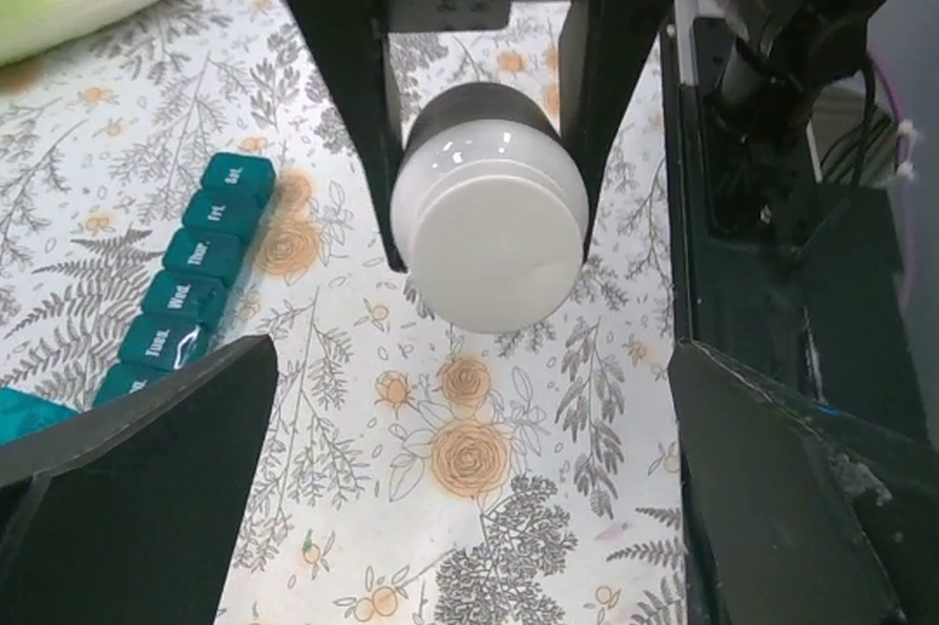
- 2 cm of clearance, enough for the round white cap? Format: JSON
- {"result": false}
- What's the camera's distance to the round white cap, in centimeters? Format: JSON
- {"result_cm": 14.9}
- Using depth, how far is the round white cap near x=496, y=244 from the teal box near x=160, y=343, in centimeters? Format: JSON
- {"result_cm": 27.1}
